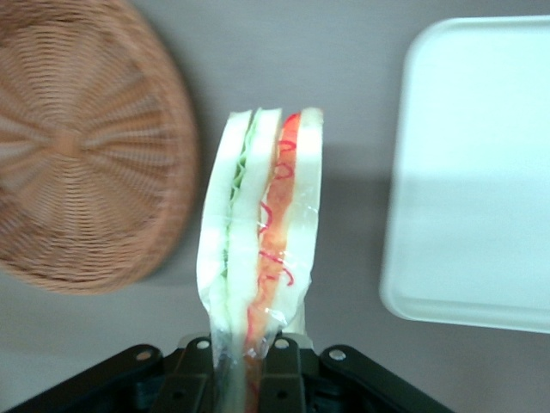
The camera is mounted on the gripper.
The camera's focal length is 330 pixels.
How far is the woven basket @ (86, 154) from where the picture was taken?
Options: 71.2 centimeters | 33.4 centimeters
33.4 centimeters
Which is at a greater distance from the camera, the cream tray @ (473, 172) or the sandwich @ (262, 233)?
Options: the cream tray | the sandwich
the cream tray
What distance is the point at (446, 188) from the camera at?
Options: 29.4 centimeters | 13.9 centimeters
29.4 centimeters
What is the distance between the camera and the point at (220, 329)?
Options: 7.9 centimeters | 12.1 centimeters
12.1 centimeters
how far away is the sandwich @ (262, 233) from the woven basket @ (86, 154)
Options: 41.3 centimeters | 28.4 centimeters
28.4 centimeters
